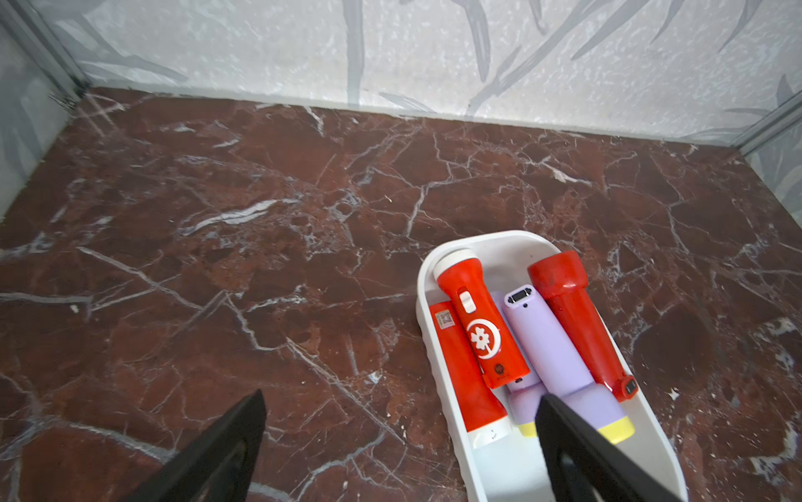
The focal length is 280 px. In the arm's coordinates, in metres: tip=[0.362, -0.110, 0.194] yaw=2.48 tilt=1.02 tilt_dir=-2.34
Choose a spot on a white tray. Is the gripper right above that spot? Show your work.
White tray: pixel (502, 469)
Going straight down, the gripper lands at: (363, 421)
Offset right in the picture: about 0.125 m
Offset up in the picture: about -0.035 m
Picture right, in the arm's axes = (cos(yaw), sin(yaw)) = (cos(2.48), sin(2.48)) = (-0.789, 0.614)
Picture up, in the arm's axes = (-sin(yaw), cos(yaw)) = (-0.614, -0.789)
Move = offset right * picture right + offset up * picture up = 0.125 * (-0.789, 0.614) + (-0.035) * (-0.614, -0.789) = (-0.077, 0.104) m
Goal = tip + move = (0.362, -0.110) + (-0.077, 0.104) = (0.285, -0.006) m
Length of the move = sqrt((-0.077)^2 + 0.104^2) = 0.129 m
Lined up (within 0.02 m)? 0.129 >= 0.02, so no
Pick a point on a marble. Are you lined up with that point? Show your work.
Marble: pixel (218, 236)
Going straight down, the gripper lands at: (363, 421)
Offset right in the picture: about -0.170 m
Offset up in the picture: about 0.166 m
Picture right, in the arm's axes = (cos(yaw), sin(yaw)) = (cos(2.48), sin(2.48)) = (-0.789, 0.614)
Picture up, in the arm's axes = (-sin(yaw), cos(yaw)) = (-0.614, -0.789)
Move = offset right * picture right + offset up * picture up = -0.170 * (-0.789, 0.614) + 0.166 * (-0.614, -0.789) = (0.032, -0.235) m
Goal = tip + move = (0.362, -0.110) + (0.032, -0.235) = (0.394, -0.345) m
Length of the move = sqrt(0.032^2 + (-0.235)^2) = 0.237 m
Lined up (within 0.02 m)? 0.237 >= 0.02, so no
